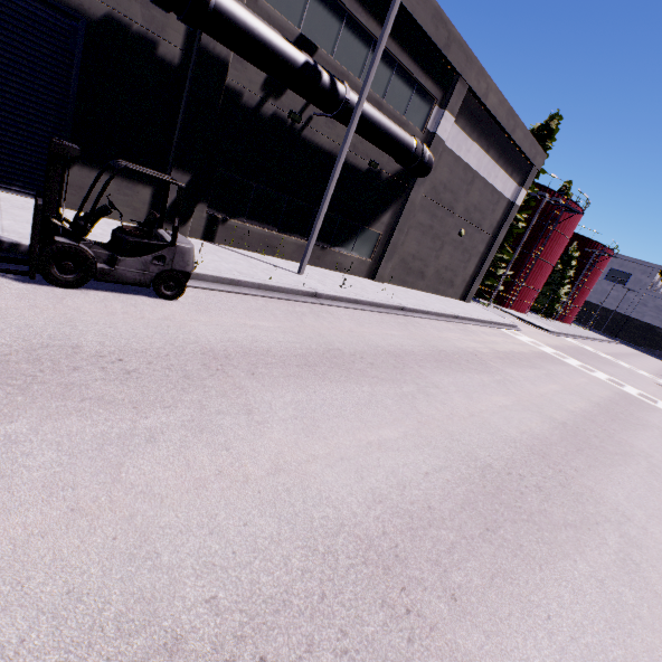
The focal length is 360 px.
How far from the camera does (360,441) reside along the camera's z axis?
5022mm

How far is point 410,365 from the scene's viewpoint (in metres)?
9.03

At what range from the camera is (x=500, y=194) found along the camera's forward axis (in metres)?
23.4

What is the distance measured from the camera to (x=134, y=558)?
2.55m

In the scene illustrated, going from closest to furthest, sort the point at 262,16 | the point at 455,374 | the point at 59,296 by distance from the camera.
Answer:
the point at 59,296 < the point at 455,374 < the point at 262,16

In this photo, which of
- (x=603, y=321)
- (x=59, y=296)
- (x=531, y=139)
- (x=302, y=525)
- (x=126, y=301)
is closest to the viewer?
(x=302, y=525)

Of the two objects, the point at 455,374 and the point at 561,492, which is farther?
the point at 455,374

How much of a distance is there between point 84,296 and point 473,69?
1872 centimetres

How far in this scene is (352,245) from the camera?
1730 centimetres

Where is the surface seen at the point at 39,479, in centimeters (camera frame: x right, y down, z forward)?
(-232, 118, 281)

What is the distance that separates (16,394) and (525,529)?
5975mm

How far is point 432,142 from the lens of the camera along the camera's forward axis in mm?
16933

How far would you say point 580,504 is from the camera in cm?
569

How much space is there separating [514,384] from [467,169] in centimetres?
1403

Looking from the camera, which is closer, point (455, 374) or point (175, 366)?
point (175, 366)

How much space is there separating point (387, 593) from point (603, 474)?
20.9ft

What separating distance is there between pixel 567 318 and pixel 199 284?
6240 cm

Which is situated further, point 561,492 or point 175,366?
point 561,492

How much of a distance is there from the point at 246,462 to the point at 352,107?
1223 cm

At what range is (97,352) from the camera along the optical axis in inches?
182

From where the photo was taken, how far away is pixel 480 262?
26013 mm

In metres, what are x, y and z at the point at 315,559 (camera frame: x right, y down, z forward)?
(-0.13, 1.96, 3.08)

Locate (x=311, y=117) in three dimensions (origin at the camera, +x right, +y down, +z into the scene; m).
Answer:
(-0.71, -7.67, 12.83)
